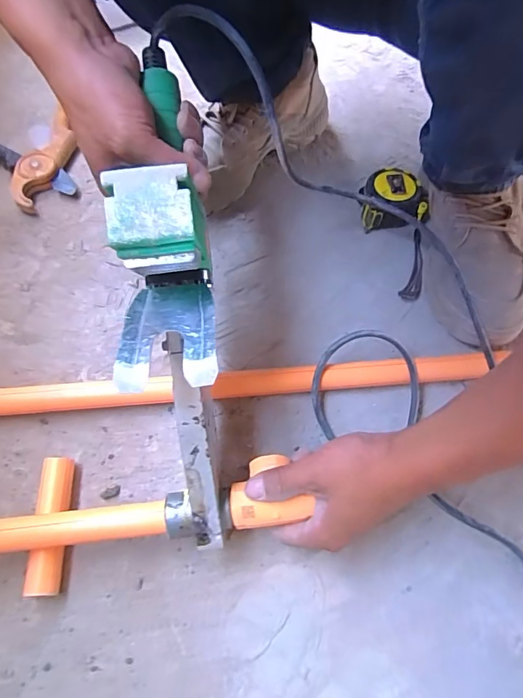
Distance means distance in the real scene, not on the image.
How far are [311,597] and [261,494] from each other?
10.7 cm

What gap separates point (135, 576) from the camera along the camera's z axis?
1.203ft

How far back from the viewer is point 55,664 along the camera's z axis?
337mm

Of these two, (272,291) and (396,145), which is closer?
(272,291)

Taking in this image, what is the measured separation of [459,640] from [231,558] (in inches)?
7.54

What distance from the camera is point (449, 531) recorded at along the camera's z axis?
1.252 feet

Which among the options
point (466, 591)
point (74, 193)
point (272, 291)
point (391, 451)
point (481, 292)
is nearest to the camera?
point (391, 451)

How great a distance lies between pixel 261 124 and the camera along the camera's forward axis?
508mm

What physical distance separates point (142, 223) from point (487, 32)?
0.19 meters

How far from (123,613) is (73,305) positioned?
31.0 centimetres

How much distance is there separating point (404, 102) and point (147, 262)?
58.3 centimetres

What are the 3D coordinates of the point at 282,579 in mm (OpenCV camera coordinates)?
(18, 192, 365)

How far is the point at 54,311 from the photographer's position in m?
0.48

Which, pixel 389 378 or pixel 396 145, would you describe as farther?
pixel 396 145

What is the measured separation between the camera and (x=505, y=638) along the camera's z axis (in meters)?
0.35

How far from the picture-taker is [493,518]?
386 millimetres

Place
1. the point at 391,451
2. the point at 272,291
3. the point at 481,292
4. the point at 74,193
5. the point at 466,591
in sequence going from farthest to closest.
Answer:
1. the point at 74,193
2. the point at 272,291
3. the point at 481,292
4. the point at 466,591
5. the point at 391,451

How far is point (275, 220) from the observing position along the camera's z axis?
545mm

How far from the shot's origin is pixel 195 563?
0.37 m

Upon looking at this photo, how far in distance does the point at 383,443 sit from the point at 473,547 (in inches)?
6.29

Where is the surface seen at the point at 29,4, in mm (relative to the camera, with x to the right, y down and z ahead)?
(-152, -225, 286)

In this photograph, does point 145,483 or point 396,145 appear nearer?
point 145,483

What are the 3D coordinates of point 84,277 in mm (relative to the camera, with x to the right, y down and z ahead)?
(-204, -82, 504)
